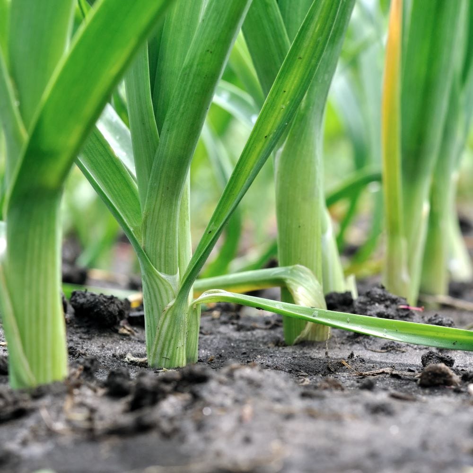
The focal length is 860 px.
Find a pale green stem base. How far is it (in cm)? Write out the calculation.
Pixel: (35, 291)
Opposite edges: (32, 196), (38, 383)
Span in the image = sqrt((38 - 32)**2 + (383 - 196)**2) = 187 px
Actual span ~ 8.9 cm
Depth = focal length * actual span / span in the image = 860 * 8.9 / 187 = 40.9 cm
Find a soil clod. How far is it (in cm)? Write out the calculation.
Pixel: (99, 308)
Opposite edges: (70, 301), (126, 314)
Span in the image = sqrt((126 - 70)**2 + (314 - 301)**2) = 57 px
Actual span ~ 3.8 cm
Depth = focal length * actual span / span in the image = 860 * 3.8 / 57 = 57.3 cm
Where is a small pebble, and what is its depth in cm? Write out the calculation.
Pixel: (438, 376)
Opposite edges: (420, 375), (458, 377)
Span in the image = sqrt((458 - 420)**2 + (377 - 375)**2) = 38 px
Actual span ~ 2.0 cm
Depth = focal length * actual span / span in the image = 860 * 2.0 / 38 = 45.3 cm
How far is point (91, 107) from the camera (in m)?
0.379
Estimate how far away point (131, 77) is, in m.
0.458
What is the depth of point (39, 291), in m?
0.405
